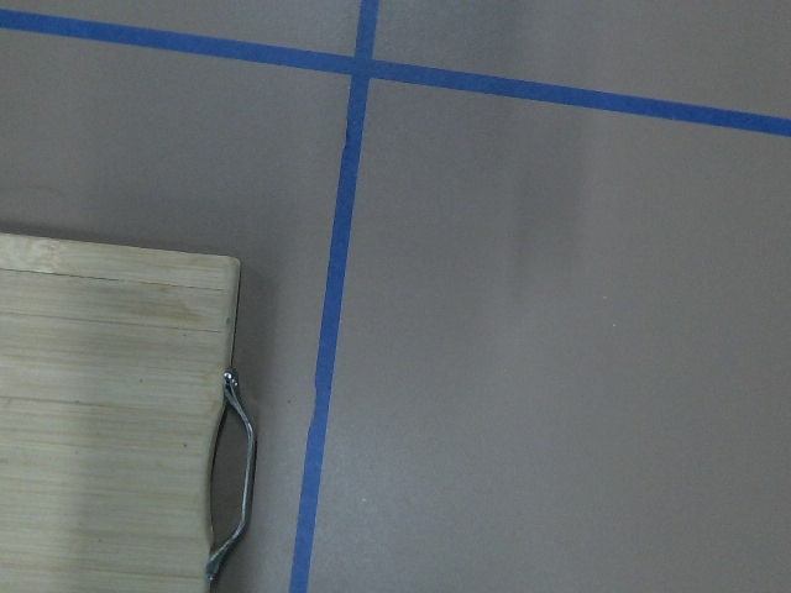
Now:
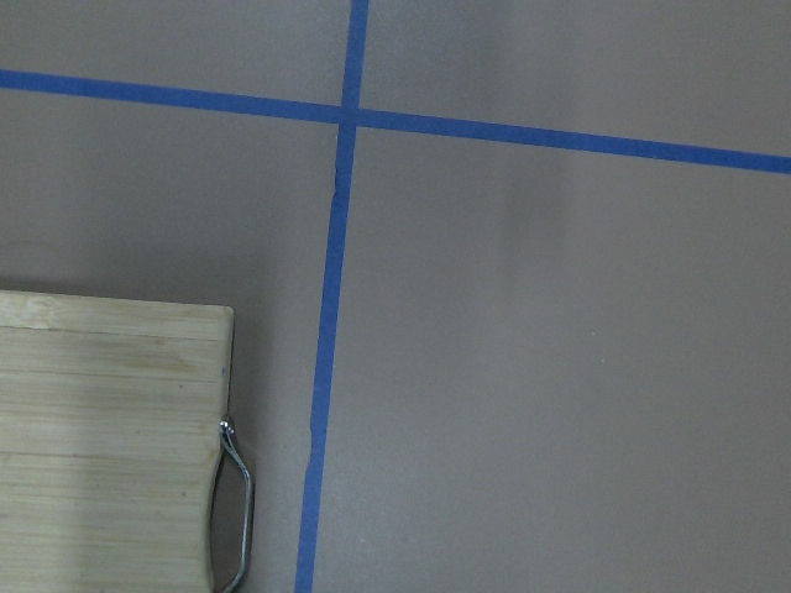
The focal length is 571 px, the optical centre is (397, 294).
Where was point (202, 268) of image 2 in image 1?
[209, 218]
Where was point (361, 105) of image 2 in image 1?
[375, 56]
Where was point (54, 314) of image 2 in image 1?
[59, 258]
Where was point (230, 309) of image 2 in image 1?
[236, 259]
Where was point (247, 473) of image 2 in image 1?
[250, 426]
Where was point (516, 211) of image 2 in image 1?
[530, 170]
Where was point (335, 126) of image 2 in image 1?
[348, 77]
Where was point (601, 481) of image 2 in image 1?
[608, 448]
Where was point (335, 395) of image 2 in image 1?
[341, 352]
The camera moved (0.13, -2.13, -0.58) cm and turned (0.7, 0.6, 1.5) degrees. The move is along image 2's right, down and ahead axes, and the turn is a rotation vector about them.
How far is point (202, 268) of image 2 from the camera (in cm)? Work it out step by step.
Same point in image 1: (209, 218)
Lens distortion: small
Without the rotation = (209, 218) rotated by (-0.7, -0.6, -1.5) degrees = (201, 230)
Shift in y = 230 - 268 = -38 px
Pixels from centre = 230 - 294 = -64 px
Depth = (focal length × move down - pixels from centre × move ahead) / shift = (571 × (-2.13) - (-64) × (-0.58)) / (-38) = (-1216.23 - 37.12) / (-38) = -1253.35 / (-38) = 33.0 cm
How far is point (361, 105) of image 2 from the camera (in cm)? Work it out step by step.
Same point in image 1: (375, 56)
Lens distortion: small
Without the rotation = (375, 56) rotated by (-0.7, -0.6, -1.5) degrees = (363, 65)
Shift in y = 65 - 105 = -40 px
Pixels from centre = 65 - 294 = -229 px
Depth = (focal length × move down - pixels from centre × move ahead) / shift = (571 × (-2.13) - (-229) × (-0.58)) / (-40) = (-1216.23 - 132.82) / (-40) = -1349.05 / (-40) = 33.7 cm
